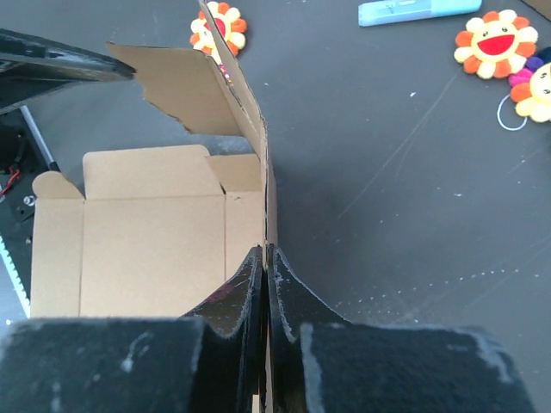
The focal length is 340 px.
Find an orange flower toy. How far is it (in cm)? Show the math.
Pixel: (496, 43)
Opposite edges: (467, 22), (522, 65)
Size in pixels = sqrt((522 - 467)^2 + (65 - 22)^2) = 70 px
Real size: about 6.8 cm
Distance = focal length * real size / size in pixels = 340 * 6.8 / 70 = 33.0 cm
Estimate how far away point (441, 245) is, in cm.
32.7
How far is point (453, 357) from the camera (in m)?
0.032
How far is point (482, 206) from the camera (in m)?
0.322
